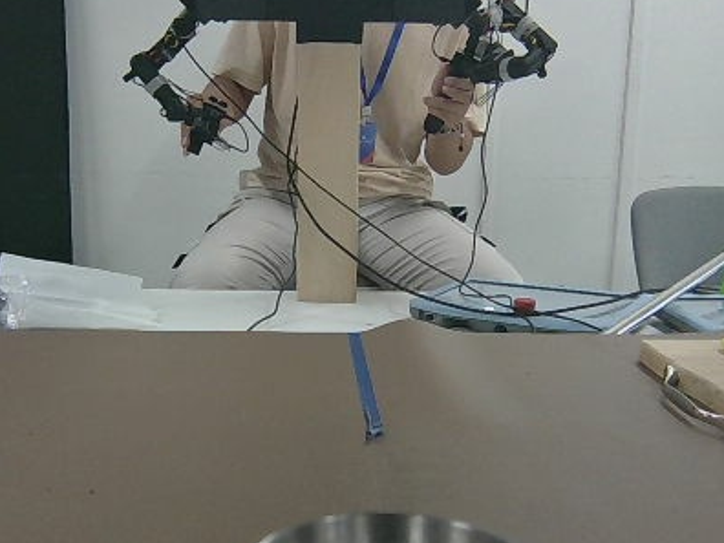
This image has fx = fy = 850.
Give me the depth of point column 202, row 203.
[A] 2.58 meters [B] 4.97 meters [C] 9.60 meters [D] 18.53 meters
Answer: [A]
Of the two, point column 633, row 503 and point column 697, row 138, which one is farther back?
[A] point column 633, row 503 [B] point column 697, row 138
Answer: [B]
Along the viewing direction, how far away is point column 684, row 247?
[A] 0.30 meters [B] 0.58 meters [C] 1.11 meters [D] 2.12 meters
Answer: [D]
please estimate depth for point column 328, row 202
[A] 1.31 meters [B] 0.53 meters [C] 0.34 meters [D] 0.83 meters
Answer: [A]
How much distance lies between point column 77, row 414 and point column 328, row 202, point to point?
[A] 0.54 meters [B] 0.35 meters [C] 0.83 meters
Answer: [C]
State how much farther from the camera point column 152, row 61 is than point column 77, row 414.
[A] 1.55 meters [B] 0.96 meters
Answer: [B]
